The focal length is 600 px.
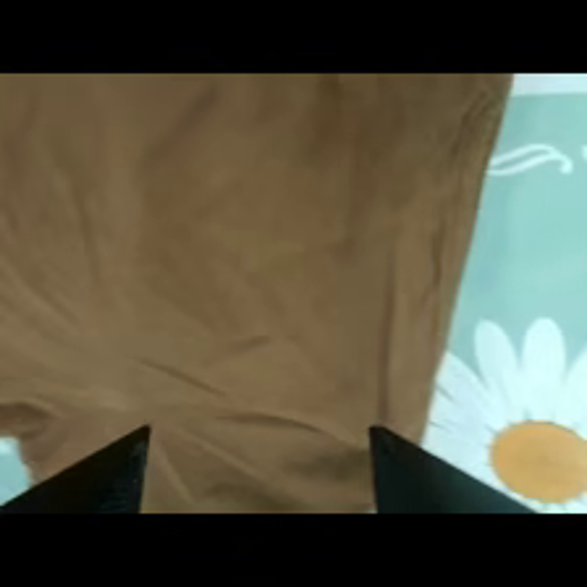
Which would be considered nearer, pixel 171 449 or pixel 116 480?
pixel 116 480

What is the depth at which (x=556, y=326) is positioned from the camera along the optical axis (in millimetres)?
217

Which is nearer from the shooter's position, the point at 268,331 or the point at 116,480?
the point at 116,480

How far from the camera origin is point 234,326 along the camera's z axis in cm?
27.7

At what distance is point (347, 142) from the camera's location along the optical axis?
21.8 centimetres

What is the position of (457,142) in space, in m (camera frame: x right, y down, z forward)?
(0.068, -0.062, 0.203)

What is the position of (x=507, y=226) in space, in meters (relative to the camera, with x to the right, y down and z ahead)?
(0.088, -0.035, 0.210)

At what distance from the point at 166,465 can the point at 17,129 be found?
0.188 meters

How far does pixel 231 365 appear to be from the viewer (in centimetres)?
28.8

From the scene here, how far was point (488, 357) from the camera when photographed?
9.18 inches

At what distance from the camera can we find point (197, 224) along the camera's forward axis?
259 mm

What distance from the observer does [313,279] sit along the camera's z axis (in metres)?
0.251

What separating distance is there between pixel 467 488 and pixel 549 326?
3.97 inches

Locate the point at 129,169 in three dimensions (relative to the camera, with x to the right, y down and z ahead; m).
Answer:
(-0.054, -0.068, 0.260)

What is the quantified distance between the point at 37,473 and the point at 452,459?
259 mm

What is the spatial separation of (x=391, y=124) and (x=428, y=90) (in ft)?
0.052

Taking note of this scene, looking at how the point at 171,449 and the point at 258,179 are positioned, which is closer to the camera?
the point at 258,179

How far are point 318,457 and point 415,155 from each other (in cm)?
15.0

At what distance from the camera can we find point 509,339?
22.6 centimetres

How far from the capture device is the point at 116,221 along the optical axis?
276 mm

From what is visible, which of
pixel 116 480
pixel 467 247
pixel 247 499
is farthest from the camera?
pixel 247 499

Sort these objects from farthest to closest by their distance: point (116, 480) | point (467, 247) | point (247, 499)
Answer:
point (247, 499) > point (467, 247) > point (116, 480)
